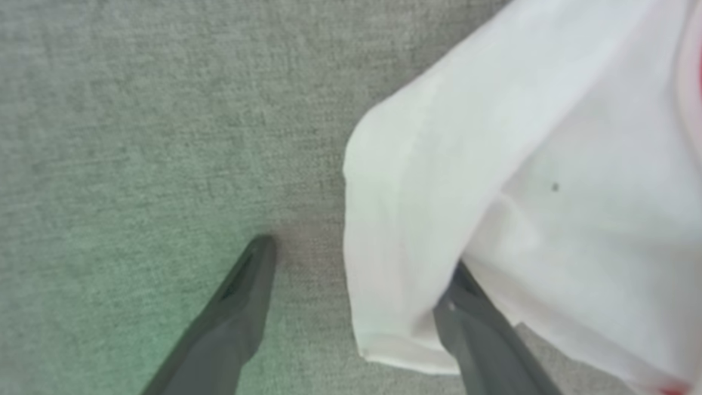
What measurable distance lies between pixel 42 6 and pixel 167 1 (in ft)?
0.084

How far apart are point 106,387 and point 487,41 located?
12.8 centimetres

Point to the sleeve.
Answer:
[590, 150]

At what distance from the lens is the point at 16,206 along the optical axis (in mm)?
82

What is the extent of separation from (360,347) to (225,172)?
0.190ft

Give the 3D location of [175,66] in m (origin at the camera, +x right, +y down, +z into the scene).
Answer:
(-0.037, -0.027, 0.076)

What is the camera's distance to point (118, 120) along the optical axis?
3.09 inches

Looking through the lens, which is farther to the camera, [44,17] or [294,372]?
[294,372]

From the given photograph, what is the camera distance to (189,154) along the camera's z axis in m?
0.082

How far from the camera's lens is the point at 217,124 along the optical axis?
8.0cm

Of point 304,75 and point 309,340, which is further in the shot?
point 309,340

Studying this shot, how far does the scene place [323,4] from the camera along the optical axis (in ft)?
0.245

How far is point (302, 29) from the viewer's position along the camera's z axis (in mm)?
76

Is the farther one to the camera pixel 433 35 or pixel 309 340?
pixel 309 340

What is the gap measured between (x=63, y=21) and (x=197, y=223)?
50 mm

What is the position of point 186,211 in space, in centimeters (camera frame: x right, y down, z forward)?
(-3.8, 0.3, 8.5)

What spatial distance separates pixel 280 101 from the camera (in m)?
0.080

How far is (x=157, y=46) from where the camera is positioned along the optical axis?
75mm
